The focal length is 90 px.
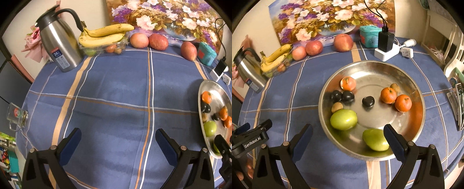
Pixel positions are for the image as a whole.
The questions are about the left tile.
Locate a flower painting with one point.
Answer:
(166, 17)

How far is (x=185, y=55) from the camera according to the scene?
22.6 cm

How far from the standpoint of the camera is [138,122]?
0.581 ft

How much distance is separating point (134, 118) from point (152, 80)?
0.11 m

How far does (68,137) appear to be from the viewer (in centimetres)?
7.9

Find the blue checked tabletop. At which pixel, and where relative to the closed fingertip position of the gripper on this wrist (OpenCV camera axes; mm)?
(116, 87), offset (-3, -72, 93)

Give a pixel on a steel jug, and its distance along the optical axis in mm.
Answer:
[60,45], 206 mm

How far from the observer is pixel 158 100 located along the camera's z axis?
0.19 metres

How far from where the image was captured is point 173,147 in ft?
0.21

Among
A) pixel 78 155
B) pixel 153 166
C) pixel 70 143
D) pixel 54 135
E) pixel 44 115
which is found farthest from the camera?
pixel 44 115

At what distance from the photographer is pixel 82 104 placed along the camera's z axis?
21.9cm

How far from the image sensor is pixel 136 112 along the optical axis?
18.7 cm

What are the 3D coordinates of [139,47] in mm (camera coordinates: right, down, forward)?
(83, -205, 284)

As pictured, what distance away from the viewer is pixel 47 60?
0.43m

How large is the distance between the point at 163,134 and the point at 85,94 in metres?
0.21

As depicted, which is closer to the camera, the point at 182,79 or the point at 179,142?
the point at 179,142

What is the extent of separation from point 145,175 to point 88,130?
15.5 cm

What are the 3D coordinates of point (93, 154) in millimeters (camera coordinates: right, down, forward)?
(-51, 109, 160)

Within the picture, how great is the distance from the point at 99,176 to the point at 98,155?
0.05 meters

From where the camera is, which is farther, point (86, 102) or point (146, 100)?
point (86, 102)
